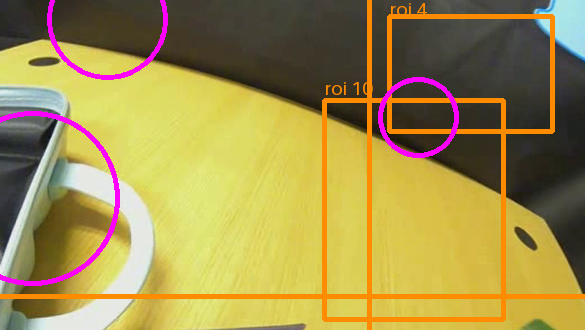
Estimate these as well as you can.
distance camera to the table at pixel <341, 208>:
37.6 cm
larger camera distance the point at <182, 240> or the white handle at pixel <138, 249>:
the point at <182, 240>
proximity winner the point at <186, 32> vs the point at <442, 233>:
the point at <442, 233>
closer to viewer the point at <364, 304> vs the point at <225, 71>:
the point at <364, 304>
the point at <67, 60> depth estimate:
51.2 cm
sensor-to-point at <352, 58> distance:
54.0 cm
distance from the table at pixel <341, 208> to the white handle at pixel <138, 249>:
24.5 cm
